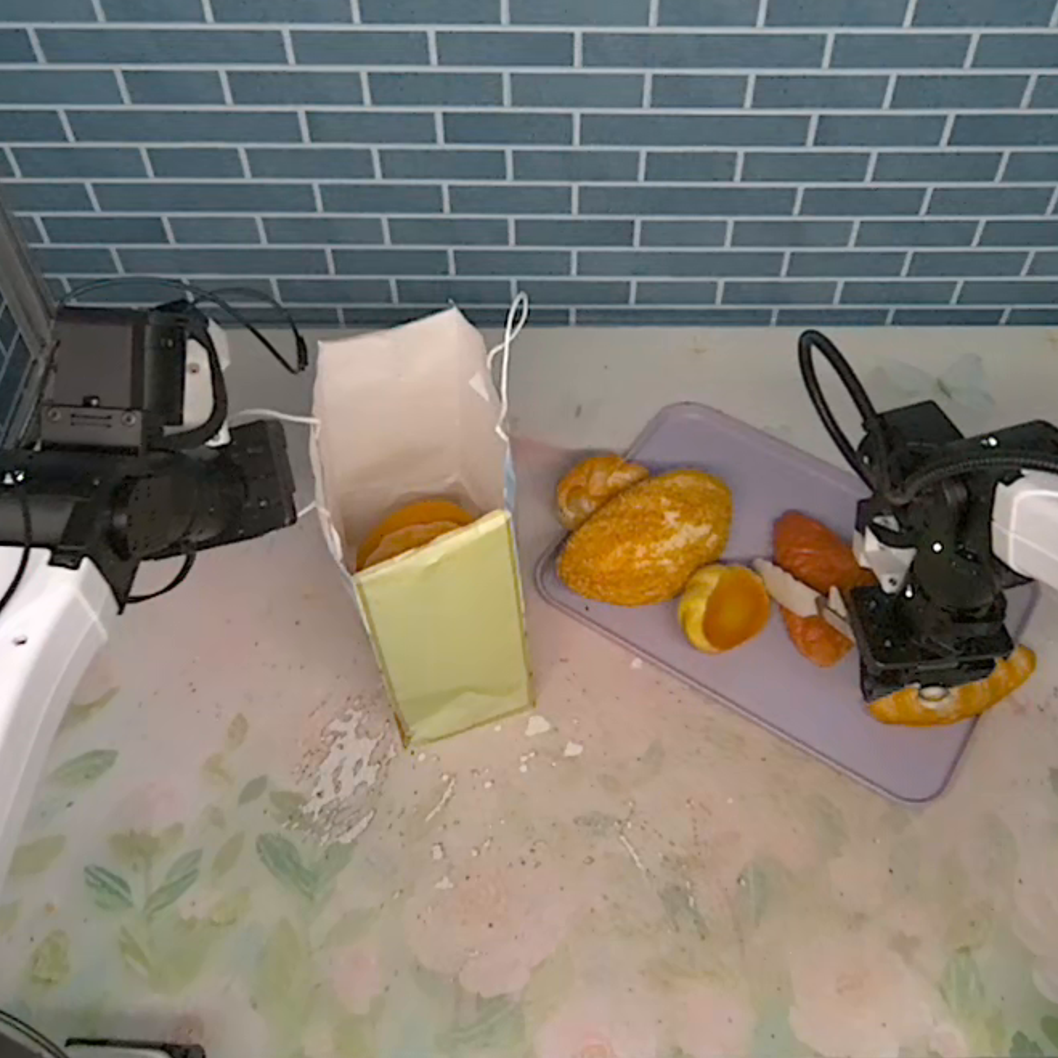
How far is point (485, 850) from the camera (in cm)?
89.4
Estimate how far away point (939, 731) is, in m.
0.94
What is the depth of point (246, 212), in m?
1.17
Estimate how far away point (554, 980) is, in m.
0.83
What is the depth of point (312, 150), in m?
1.12
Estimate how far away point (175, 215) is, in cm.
118.3
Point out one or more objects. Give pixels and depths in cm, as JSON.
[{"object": "white green paper bag", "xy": [411, 411], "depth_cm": 93.2}, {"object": "small golden roll", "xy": [585, 488], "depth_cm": 104.3}]
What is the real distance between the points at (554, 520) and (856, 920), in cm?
41.3
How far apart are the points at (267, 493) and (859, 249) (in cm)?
73.2
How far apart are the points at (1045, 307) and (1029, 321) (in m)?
0.02
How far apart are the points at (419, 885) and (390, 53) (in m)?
0.69
